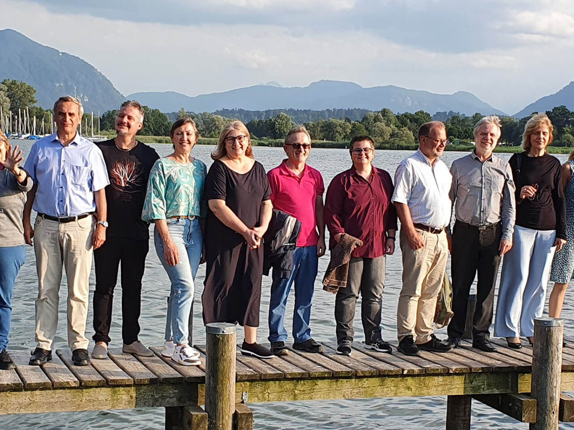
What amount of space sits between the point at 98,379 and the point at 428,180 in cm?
318

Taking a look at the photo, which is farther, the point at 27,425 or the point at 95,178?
the point at 27,425

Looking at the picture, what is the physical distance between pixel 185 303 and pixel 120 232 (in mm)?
769

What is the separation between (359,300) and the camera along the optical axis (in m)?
16.6

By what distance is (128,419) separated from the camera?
10.3 m

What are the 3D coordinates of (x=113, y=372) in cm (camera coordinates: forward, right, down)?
(634, -132, 121)

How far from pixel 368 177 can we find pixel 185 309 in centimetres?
195

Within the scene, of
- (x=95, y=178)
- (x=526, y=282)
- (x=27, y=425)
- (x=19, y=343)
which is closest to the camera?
(x=95, y=178)

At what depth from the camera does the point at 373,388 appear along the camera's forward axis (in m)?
6.82

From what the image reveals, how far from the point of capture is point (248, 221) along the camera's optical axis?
21.9 ft

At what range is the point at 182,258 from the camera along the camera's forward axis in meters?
6.55

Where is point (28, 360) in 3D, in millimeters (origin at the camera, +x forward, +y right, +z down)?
(6624, -2060, 1165)

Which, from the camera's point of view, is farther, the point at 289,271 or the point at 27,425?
the point at 27,425

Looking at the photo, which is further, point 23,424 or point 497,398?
point 23,424

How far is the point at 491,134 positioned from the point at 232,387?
3.13 m

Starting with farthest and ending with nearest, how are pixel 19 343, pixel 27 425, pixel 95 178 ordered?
pixel 19 343
pixel 27 425
pixel 95 178

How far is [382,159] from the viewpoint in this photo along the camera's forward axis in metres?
72.2

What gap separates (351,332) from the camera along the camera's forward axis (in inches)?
288

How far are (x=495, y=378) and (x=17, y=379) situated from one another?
12.9 feet

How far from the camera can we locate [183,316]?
6.66 m

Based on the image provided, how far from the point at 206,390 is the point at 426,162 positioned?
2.75m

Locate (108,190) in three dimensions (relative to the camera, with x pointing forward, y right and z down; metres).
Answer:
(6.60, -1.42, -0.19)

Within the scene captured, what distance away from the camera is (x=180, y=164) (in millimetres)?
6578
